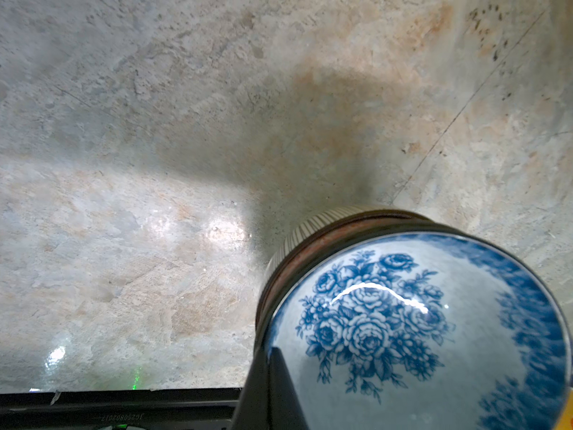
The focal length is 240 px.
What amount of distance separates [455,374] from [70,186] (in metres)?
0.23

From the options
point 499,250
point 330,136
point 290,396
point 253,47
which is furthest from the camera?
point 330,136

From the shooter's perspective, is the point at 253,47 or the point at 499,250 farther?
the point at 253,47

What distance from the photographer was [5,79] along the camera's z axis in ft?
0.35

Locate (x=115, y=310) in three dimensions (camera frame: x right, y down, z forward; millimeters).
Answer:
(-124, 64, 163)

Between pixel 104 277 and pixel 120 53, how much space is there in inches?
4.98

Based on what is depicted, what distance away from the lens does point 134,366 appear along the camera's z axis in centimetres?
18.5

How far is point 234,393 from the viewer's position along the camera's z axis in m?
0.22

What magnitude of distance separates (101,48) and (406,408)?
23.1 centimetres

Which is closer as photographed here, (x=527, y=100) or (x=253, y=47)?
(x=253, y=47)

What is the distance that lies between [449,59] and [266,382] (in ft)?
0.59

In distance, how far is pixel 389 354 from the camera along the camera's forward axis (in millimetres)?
143

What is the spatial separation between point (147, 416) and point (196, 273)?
5.79 inches

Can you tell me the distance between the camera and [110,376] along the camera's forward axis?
0.603ft

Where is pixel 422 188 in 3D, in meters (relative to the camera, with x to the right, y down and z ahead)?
(0.094, -0.017, 0.178)

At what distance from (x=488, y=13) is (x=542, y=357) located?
16.0 centimetres

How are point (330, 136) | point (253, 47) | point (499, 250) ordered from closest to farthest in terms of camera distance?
point (499, 250)
point (253, 47)
point (330, 136)

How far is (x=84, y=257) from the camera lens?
14.4cm

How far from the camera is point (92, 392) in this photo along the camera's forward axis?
0.611ft

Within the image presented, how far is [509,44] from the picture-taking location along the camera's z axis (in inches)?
6.05

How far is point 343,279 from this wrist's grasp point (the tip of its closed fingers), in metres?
0.06

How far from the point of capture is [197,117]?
0.428 ft

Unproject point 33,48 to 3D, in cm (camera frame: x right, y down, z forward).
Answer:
(-11.8, -7.3, 10.4)

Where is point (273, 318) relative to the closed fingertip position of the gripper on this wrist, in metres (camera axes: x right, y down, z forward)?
(0.004, -0.016, 0.000)

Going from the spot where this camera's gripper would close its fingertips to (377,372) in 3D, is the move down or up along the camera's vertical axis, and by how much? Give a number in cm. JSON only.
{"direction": "down", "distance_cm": 3.2}

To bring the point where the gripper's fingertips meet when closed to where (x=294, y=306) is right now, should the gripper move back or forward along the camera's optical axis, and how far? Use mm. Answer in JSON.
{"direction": "forward", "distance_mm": 31}
